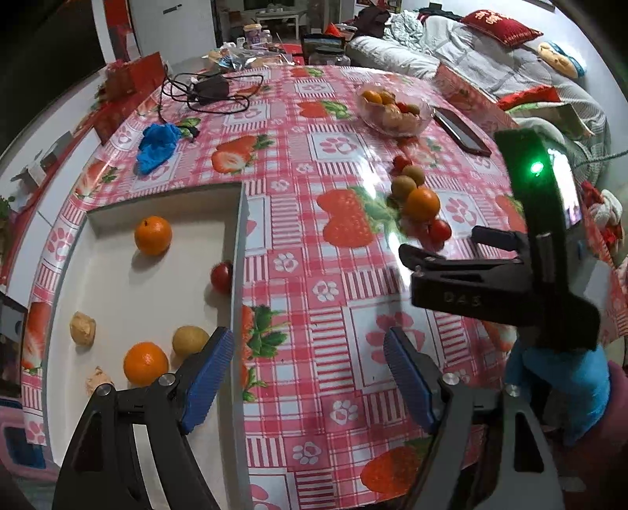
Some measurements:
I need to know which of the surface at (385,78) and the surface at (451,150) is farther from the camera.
Looks like the surface at (385,78).
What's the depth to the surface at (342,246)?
I'd say 206 mm.
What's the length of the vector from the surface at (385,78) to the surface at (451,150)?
The distance is about 340 mm.
